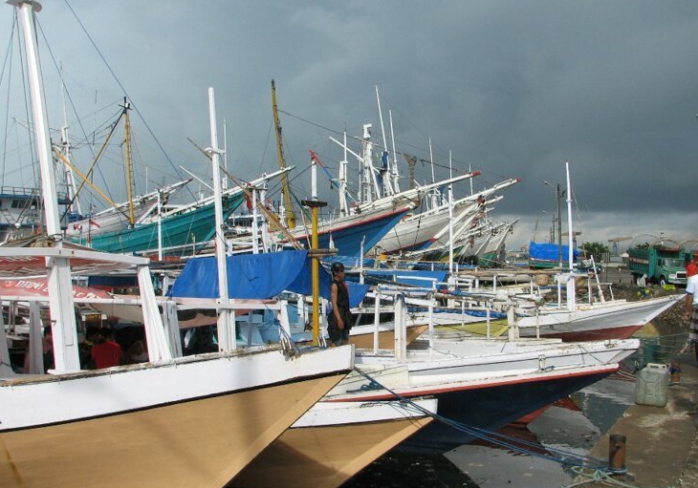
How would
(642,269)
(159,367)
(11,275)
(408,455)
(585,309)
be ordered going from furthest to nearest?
1. (642,269)
2. (585,309)
3. (408,455)
4. (11,275)
5. (159,367)

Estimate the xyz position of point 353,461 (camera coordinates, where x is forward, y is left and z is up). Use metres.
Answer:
(9.21, -0.06, -3.19)

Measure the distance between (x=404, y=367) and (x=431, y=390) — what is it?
60cm

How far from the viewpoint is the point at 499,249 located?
51.0m

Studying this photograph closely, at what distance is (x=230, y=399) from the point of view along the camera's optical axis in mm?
6906

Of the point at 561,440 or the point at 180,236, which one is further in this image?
the point at 180,236

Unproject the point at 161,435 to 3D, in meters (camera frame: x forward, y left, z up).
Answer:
(6.78, 2.03, -2.08)

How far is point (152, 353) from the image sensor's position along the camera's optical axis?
7.55 meters

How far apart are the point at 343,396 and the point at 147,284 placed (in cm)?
371

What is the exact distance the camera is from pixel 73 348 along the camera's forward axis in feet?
22.1

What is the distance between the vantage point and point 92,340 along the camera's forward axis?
9.21m

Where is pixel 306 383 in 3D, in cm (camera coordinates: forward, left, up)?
(725, 49, -161)

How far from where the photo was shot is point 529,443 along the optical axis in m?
12.1

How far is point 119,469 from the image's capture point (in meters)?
6.86

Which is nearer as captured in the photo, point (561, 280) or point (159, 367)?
point (159, 367)

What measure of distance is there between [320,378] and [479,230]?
120ft

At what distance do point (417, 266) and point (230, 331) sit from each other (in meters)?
19.7

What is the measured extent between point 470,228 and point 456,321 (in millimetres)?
25533

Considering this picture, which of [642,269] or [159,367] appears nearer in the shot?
[159,367]

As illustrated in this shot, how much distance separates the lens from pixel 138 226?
97.7ft

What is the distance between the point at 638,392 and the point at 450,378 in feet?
9.98

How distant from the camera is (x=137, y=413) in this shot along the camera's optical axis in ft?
21.6

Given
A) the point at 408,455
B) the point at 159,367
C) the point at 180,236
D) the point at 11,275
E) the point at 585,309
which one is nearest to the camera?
the point at 159,367
